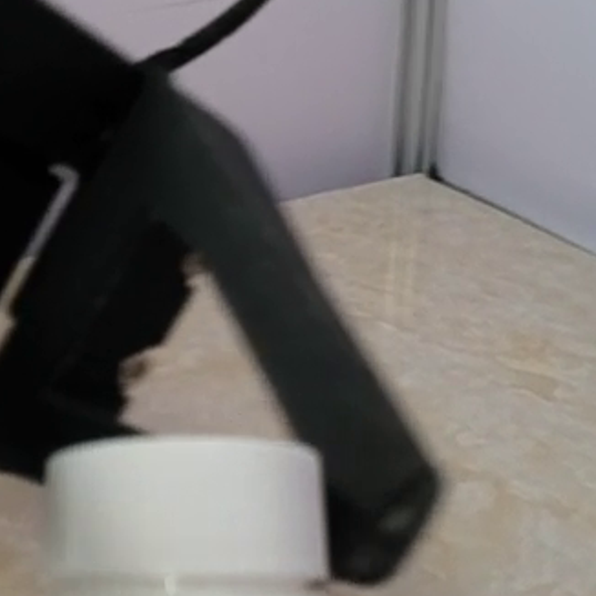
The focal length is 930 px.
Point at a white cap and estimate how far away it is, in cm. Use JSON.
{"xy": [139, 507], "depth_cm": 8.0}
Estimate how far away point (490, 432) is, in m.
0.508
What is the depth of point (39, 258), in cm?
14.7
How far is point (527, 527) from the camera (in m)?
0.435
